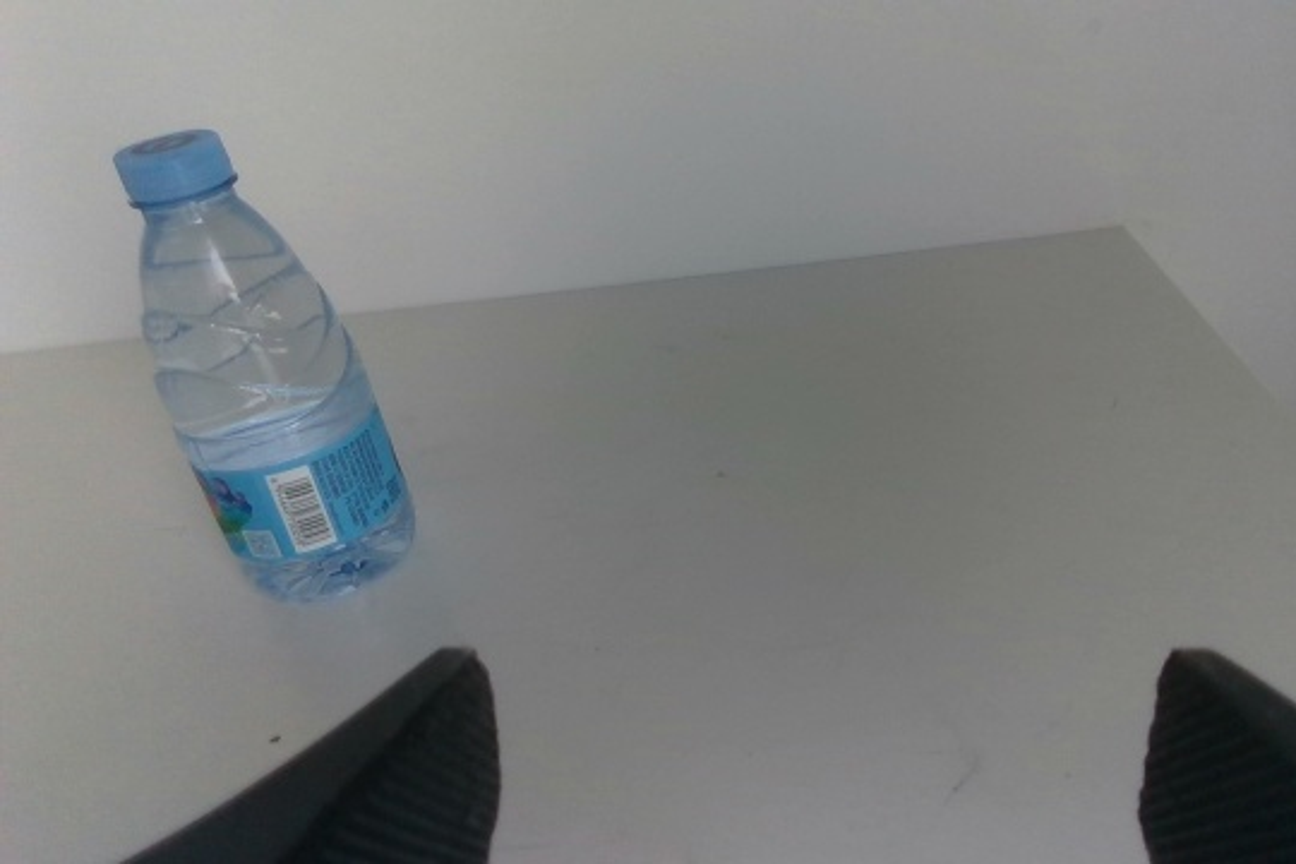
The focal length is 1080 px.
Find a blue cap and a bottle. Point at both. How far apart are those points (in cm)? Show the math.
Blue cap: at (174, 166), depth ~ 33.1 cm
Bottle: at (265, 387), depth ~ 35.8 cm
Gap across the image ~ 6.8 cm
Depth gap = 35.8 - 33.1 = 2.7 cm
Straight-line distance = sqrt(gap across the image**2 + depth gap**2) = sqrt(6.8**2 + 2.7**2) = 7.3 cm
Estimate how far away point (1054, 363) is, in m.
0.496
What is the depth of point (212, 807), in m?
0.322
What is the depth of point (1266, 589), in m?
0.355
